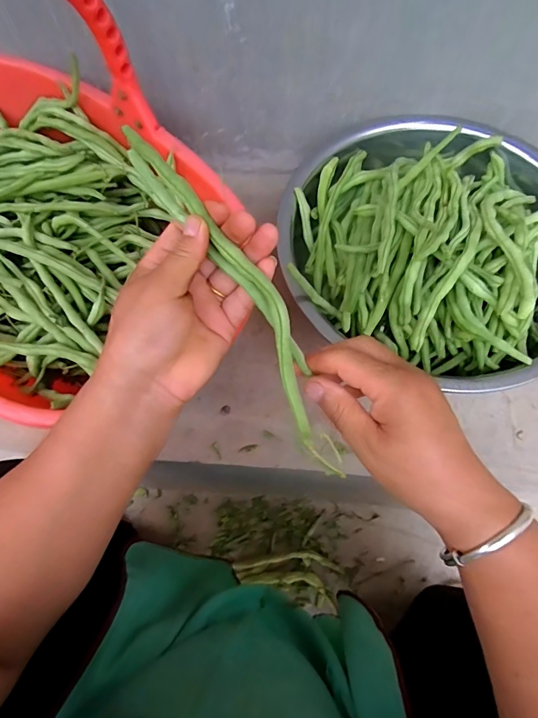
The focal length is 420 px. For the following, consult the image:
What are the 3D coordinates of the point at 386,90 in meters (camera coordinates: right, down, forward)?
(0.139, -0.317, 0.490)

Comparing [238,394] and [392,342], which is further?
[238,394]

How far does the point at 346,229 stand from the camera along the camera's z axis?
486mm

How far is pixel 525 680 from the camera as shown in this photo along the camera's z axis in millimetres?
213

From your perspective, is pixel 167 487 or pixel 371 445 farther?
pixel 167 487

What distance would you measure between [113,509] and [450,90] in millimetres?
555

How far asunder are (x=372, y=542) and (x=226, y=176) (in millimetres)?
630

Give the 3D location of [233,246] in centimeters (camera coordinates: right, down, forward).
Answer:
(-2.2, -6.9, 25.5)

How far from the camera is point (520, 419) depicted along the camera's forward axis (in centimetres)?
47.8

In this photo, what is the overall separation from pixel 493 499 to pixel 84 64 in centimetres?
63.5

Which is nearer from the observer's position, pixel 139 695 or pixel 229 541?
pixel 139 695

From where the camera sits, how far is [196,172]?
0.430 m

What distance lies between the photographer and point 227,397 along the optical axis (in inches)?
19.89

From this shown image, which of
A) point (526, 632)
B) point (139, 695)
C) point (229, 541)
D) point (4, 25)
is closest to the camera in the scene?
point (526, 632)

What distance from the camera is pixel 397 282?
42.7 cm

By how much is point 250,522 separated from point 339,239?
0.492 meters

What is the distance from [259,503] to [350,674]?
36.3 centimetres

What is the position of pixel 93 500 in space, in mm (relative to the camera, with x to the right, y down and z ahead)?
(-103, 83, 244)

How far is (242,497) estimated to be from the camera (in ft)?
2.391

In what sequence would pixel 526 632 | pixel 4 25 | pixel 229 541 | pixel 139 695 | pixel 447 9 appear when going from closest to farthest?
pixel 526 632 → pixel 139 695 → pixel 447 9 → pixel 4 25 → pixel 229 541

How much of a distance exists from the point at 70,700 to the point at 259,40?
25.15 inches

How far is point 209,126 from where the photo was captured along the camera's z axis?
0.563 metres

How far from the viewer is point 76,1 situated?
0.338m
